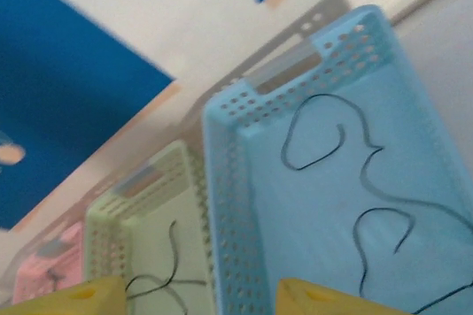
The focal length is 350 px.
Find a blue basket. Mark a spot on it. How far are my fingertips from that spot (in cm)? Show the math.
Where the fingertips would meet: pixel (200, 293), depth: about 9.4 cm
Blue basket: pixel (342, 190), depth: about 35.5 cm
Ahead = object depth - fingertip depth = 35.5 - 9.4 = 26.1 cm
Right of the fingertips: about 14.8 cm
Down from the fingertips: about -1.2 cm
Total distance = sqrt(ahead^2 + right^2 + down^2) = sqrt(26.1^2 + 14.8^2 + (-1.2)^2) = 30.0 cm
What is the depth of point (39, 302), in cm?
7.5
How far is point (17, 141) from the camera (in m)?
0.44
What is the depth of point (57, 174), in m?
0.51
